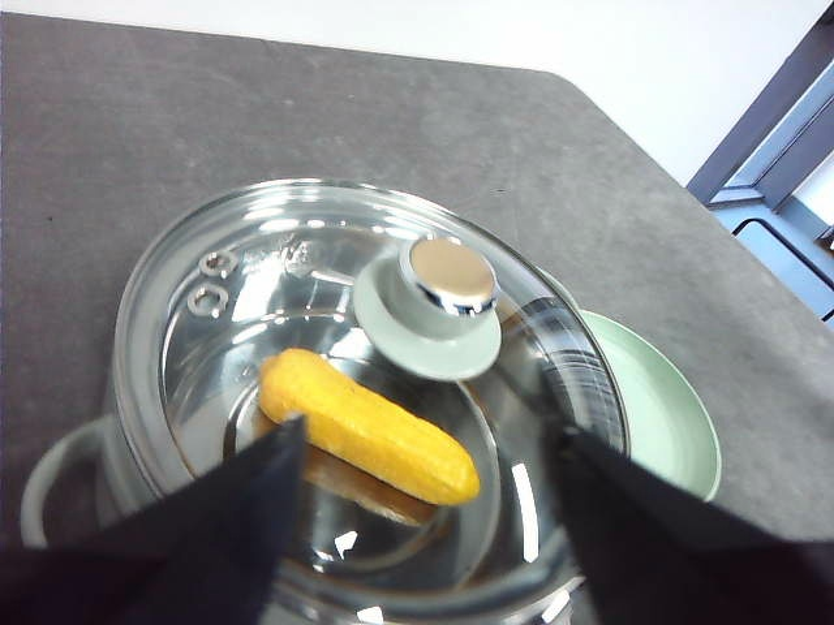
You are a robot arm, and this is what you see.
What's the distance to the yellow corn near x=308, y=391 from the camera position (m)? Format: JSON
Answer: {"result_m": 0.312}
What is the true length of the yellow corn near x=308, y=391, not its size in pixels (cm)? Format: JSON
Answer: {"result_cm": 13.5}
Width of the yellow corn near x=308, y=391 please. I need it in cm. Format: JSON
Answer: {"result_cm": 3.8}
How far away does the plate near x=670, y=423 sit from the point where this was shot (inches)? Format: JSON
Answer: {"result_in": 20.8}
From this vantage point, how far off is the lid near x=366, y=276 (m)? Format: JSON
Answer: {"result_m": 0.267}
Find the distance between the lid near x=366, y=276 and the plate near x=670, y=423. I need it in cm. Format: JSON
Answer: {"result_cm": 37.6}
